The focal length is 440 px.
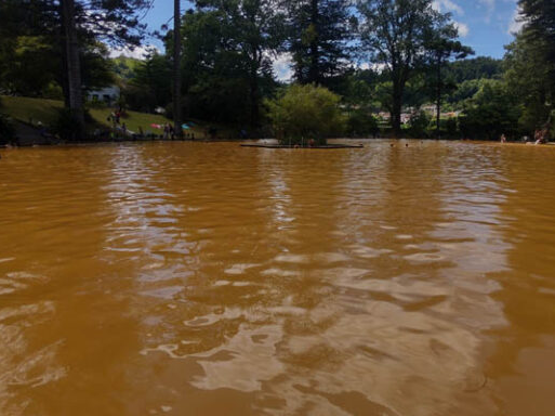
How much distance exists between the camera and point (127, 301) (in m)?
3.37

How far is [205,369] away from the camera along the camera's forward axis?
2.44 metres

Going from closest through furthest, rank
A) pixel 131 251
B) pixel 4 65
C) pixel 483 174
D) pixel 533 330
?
pixel 533 330 < pixel 131 251 < pixel 483 174 < pixel 4 65

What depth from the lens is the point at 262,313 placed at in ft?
10.1

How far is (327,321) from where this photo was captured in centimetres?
292

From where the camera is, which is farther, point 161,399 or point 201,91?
point 201,91

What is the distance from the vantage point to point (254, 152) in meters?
21.3

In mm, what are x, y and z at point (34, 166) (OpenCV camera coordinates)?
(-6994, -1262, 13657)

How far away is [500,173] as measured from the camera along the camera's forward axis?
1135 cm

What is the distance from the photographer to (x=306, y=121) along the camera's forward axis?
82.0ft

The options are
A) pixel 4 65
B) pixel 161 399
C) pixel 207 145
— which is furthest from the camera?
pixel 4 65

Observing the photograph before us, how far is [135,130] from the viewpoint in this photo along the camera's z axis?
42.7 meters

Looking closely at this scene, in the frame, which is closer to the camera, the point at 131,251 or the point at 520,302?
the point at 520,302

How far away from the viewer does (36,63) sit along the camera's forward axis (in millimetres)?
36301

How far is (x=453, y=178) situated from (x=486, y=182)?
0.96 meters

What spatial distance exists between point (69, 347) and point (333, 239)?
281 cm

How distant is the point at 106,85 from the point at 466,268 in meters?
46.9

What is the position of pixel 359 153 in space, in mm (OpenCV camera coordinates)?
(4002, -2656, 20891)

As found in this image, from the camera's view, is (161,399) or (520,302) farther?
(520,302)

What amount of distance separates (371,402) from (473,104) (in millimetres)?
58985

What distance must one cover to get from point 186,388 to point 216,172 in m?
9.85

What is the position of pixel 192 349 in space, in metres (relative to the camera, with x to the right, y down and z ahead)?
(-0.47, 0.79, 2.65)

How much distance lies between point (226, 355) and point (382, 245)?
8.20ft
